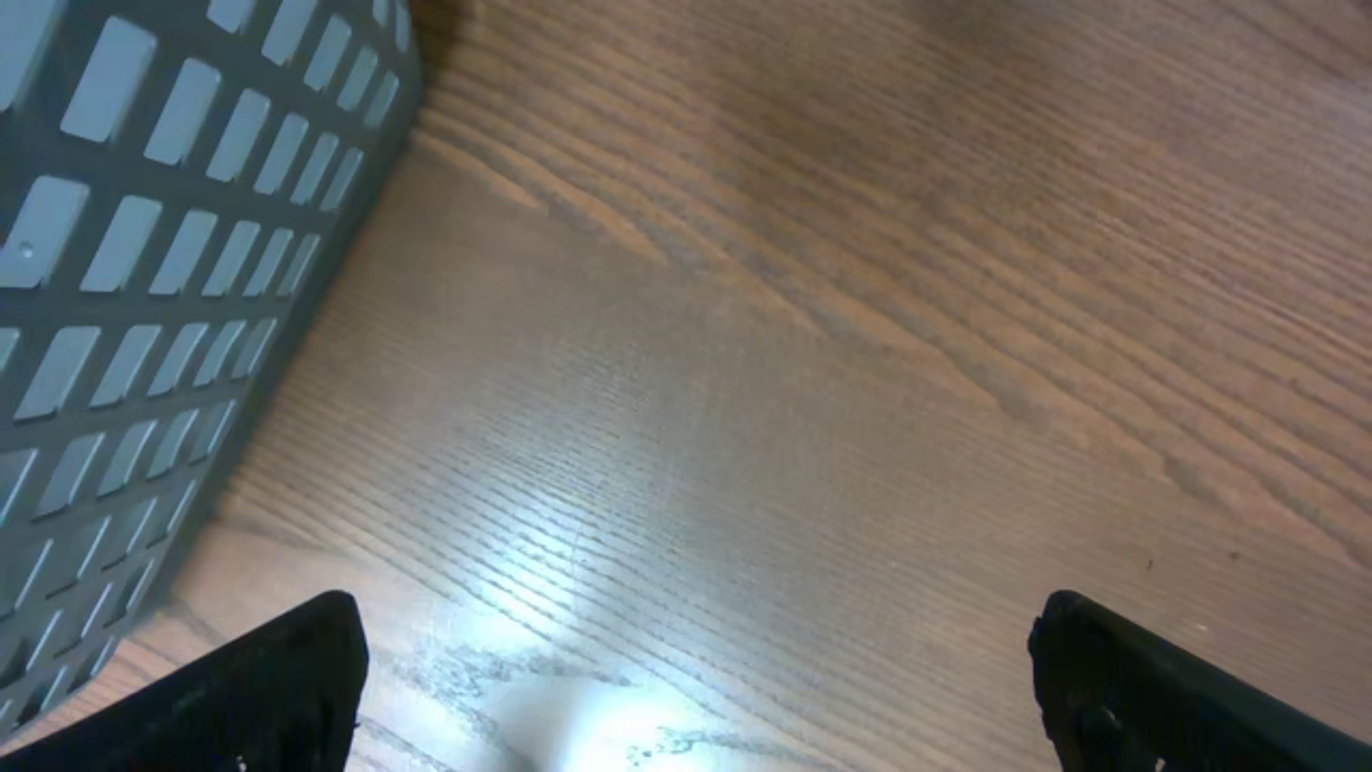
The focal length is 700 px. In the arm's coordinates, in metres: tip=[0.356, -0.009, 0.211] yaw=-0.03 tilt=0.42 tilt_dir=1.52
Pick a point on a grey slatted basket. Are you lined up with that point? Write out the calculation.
Grey slatted basket: at (206, 116)
Going straight down, the gripper lands at: (683, 446)
Error right in the picture ≈ -0.124 m
Error up in the picture ≈ 0.099 m
Picture right, in the arm's axes = (cos(yaw), sin(yaw)) = (cos(-0.03), sin(-0.03)) = (1.000, -0.030)
Picture up, in the arm's axes = (-sin(yaw), cos(yaw)) = (0.030, 1.000)
Move = error right * picture right + error up * picture up = -0.124 * (1.000, -0.030) + 0.099 * (0.030, 1.000) = (-0.121, 0.103) m
Goal = tip + move = (0.356, -0.009) + (-0.121, 0.103) = (0.235, 0.094) m
Length of the move = sqrt((-0.121)^2 + 0.103^2) = 0.159 m
Lined up (within 0.02 m)? 0.159 >= 0.02, so no
